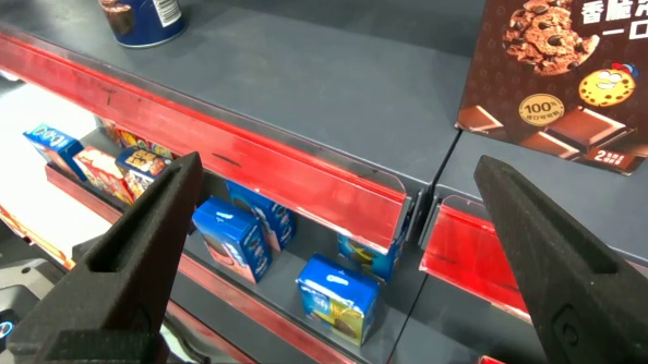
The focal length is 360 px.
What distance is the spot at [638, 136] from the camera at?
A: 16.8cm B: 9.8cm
A: 16.8cm

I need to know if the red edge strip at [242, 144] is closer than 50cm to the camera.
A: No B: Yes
B: Yes

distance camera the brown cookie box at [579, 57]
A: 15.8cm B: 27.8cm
A: 15.8cm

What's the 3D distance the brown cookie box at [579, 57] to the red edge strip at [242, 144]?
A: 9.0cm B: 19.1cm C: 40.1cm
B: 19.1cm

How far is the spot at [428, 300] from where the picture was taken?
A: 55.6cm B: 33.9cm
A: 55.6cm

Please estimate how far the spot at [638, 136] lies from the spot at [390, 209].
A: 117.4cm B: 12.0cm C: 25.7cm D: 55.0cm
B: 12.0cm

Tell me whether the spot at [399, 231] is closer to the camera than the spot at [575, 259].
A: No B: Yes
A: No

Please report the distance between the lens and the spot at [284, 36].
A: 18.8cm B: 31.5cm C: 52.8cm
B: 31.5cm

